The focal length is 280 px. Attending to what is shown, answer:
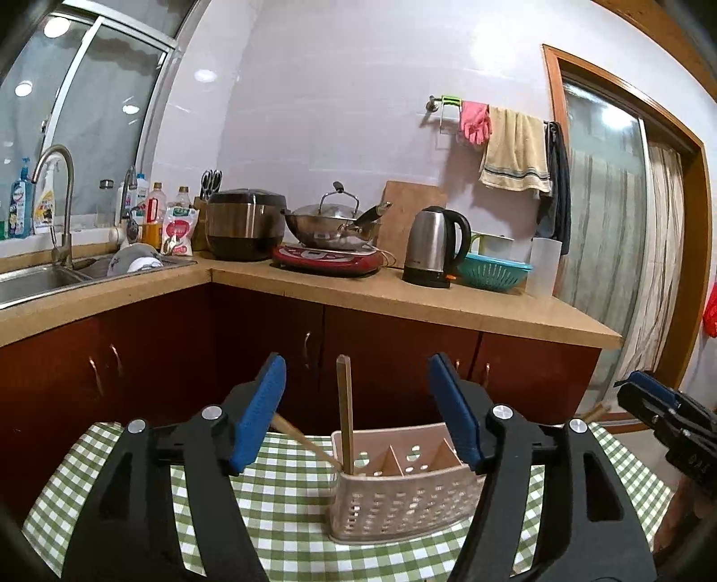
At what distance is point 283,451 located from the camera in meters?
0.355

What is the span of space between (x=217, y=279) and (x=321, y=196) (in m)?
0.646

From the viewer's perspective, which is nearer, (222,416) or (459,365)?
(222,416)

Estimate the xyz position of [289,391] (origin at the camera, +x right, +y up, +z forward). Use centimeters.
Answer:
(-19.1, -28.2, 70.7)

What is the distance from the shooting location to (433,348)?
590mm

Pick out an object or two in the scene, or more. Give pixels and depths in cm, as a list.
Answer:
- basket [403, 497]: 19.2 cm

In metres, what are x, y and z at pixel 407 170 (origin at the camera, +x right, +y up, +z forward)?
(0.201, 0.490, 1.059)

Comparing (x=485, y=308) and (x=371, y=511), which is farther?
(x=485, y=308)

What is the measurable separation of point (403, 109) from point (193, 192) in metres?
1.072

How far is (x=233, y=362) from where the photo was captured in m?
0.742

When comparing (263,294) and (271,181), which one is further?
(271,181)

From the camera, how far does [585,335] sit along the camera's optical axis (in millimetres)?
479

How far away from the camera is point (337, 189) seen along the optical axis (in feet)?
2.544

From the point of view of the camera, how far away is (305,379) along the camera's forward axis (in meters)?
0.685

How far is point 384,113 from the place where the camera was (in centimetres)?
103.0

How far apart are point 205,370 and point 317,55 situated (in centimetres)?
150.0

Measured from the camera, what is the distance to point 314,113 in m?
1.098

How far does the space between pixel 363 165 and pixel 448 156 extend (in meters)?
0.363
